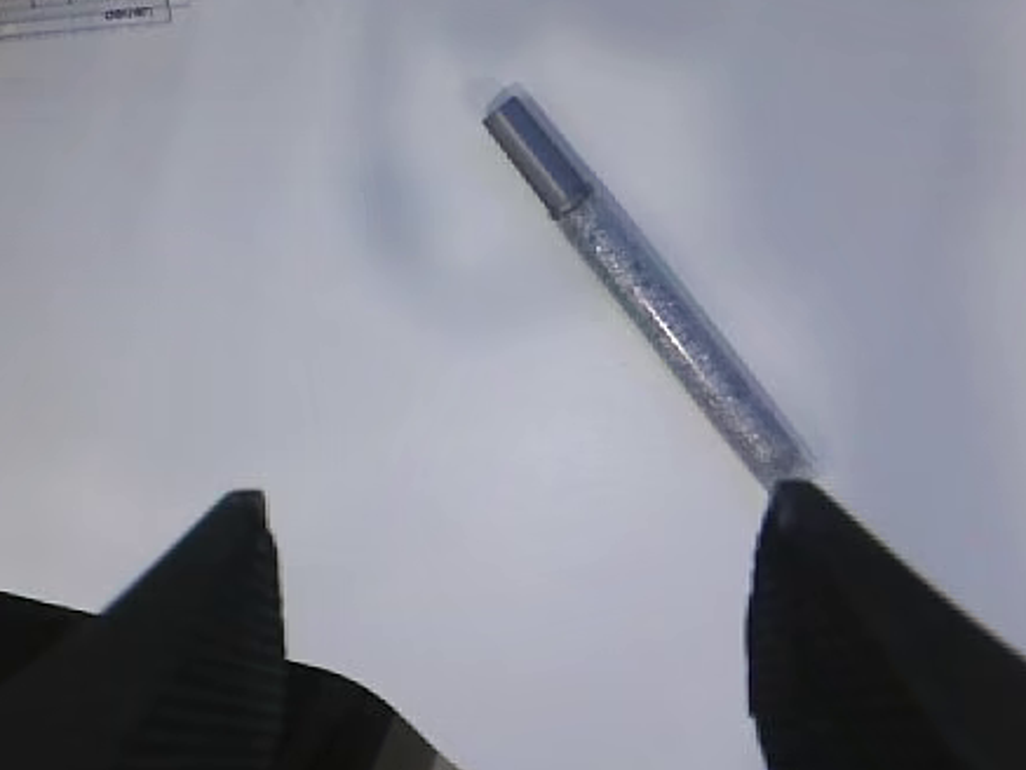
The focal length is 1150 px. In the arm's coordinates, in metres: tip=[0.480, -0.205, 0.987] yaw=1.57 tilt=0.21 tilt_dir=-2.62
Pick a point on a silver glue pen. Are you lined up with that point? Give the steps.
Silver glue pen: at (595, 221)
Where the gripper would land: (567, 207)
Gap right in the image ≈ 0.007 m
Gap up in the image ≈ -0.004 m
Image right, in the arm's axes = (cos(yaw), sin(yaw)) = (cos(1.57), sin(1.57)) = (0.001, 1.000)
Image up, in the arm's axes = (-sin(yaw), cos(yaw)) = (-1.000, 0.001)
Move = gap right · image right + gap up · image up = 0.007 · (0.001, 1.000) + (-0.004) · (-1.000, 0.001) = (0.004, 0.007) m
Goal = tip + move = (0.480, -0.205) + (0.004, 0.007) = (0.484, -0.198) m
Distance to move = √(0.004² + 0.007²) = 0.008 m
Lined up (within 0.02 m)? 0.008 < 0.02, so yes
